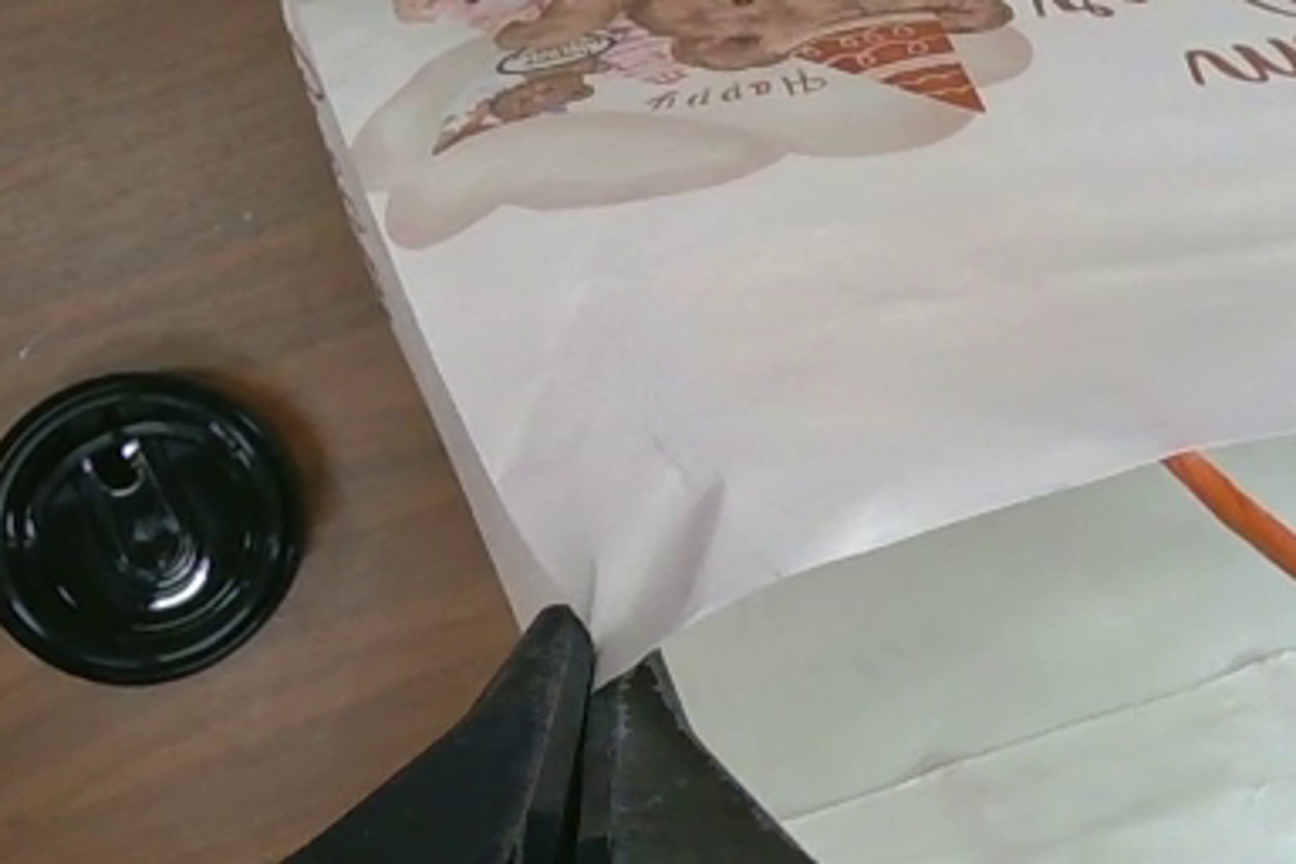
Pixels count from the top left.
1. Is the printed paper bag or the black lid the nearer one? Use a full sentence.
Comparing how far the printed paper bag and the black lid are from the camera, the nearer is the printed paper bag.
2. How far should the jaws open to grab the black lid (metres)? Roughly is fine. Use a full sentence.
Side to side, the width of the black lid is about 0.09 m.
